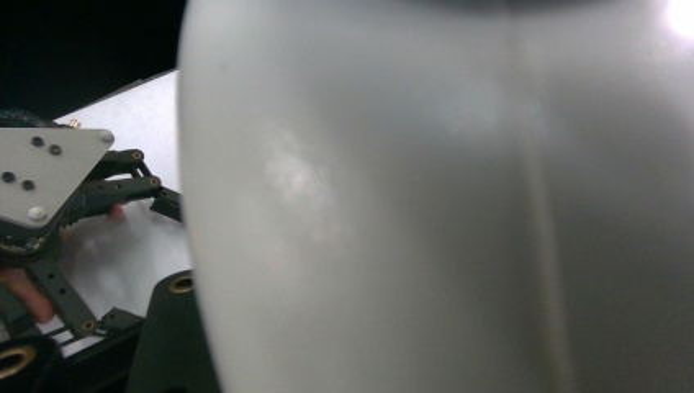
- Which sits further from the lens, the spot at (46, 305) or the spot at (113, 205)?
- the spot at (113, 205)
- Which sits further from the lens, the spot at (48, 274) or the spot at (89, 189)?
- the spot at (89, 189)
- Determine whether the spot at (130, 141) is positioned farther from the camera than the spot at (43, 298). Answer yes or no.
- yes
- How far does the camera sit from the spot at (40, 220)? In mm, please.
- 158 mm
